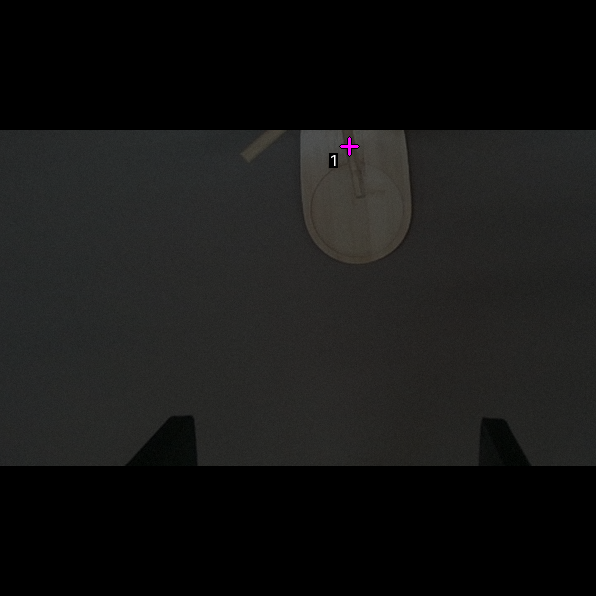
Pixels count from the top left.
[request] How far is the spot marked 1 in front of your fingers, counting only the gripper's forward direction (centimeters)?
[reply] around 29.4 centimetres
